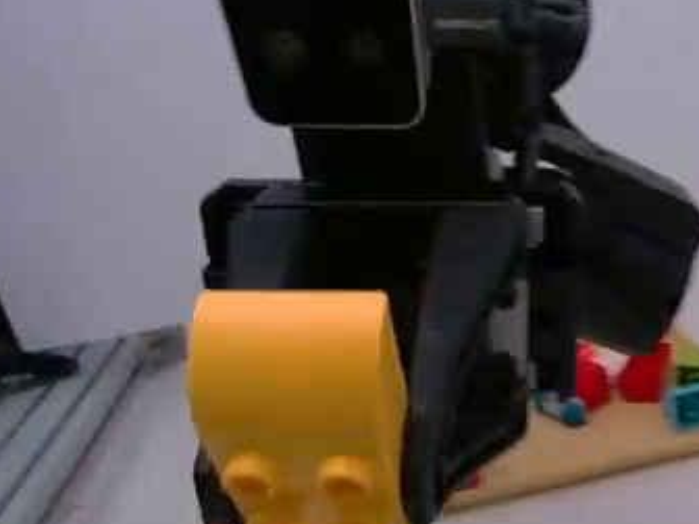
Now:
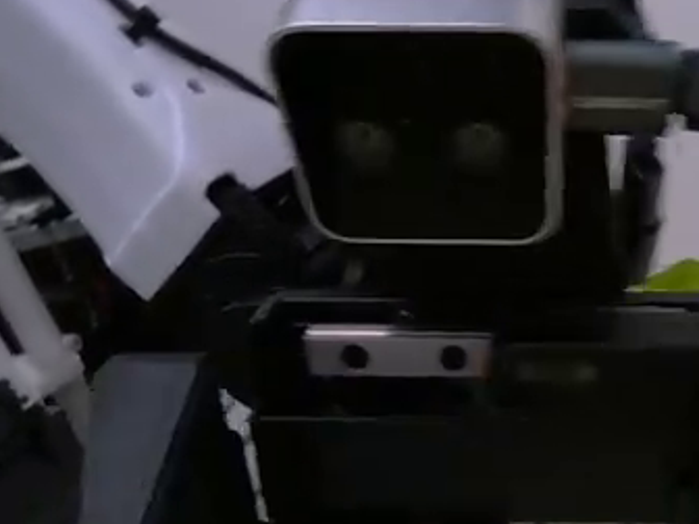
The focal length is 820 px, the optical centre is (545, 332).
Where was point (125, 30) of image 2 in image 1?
moved
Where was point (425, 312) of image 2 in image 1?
moved
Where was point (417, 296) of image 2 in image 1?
moved
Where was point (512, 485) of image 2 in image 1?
moved
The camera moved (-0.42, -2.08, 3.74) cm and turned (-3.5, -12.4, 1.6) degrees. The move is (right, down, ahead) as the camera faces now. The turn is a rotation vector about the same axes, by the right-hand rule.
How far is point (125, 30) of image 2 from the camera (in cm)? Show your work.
In image 1: it moved, so can't triangulate
Depth ≈ 24.6 cm
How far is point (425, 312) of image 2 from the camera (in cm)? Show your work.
In image 1: it moved, so can't triangulate
Depth ≈ 16.1 cm
